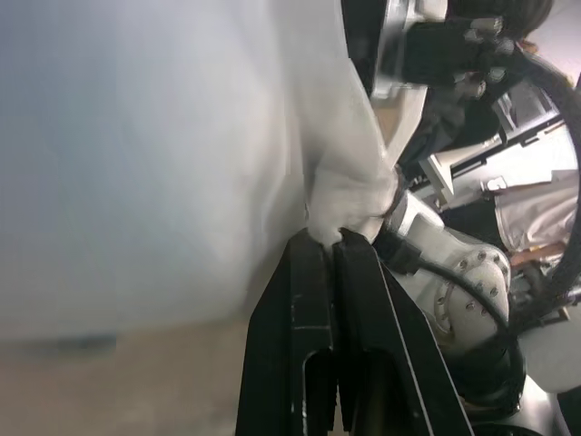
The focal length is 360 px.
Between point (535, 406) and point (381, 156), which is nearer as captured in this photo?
point (381, 156)

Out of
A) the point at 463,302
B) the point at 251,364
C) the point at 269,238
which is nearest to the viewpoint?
the point at 251,364

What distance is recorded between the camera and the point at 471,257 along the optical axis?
0.640ft

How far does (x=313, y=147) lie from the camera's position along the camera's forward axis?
0.275ft

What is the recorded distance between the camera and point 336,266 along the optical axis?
76 mm

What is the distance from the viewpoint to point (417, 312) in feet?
0.222

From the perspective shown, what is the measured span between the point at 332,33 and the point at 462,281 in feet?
0.508

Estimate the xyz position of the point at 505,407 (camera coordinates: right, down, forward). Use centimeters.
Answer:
(13.1, 11.5, 21.8)

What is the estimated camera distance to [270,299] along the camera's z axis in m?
0.069

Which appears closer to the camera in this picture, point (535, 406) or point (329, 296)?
point (329, 296)

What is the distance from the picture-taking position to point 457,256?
0.640 feet

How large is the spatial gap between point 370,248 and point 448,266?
0.133 meters

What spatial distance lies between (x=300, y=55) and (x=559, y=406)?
31.9cm

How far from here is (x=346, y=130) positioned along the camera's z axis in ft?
0.268

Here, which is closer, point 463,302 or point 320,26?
point 320,26

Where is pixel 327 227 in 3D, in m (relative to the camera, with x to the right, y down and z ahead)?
(0.008, 0.002, 0.082)

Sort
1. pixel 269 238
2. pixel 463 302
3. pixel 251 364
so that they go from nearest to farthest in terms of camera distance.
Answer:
pixel 251 364
pixel 269 238
pixel 463 302

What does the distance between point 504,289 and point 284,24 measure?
185mm

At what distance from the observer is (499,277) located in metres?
0.193

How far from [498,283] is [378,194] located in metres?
0.144

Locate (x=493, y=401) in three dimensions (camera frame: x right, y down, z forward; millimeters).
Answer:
(122, 110, 215)

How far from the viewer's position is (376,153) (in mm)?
83

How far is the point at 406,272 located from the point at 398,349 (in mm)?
113
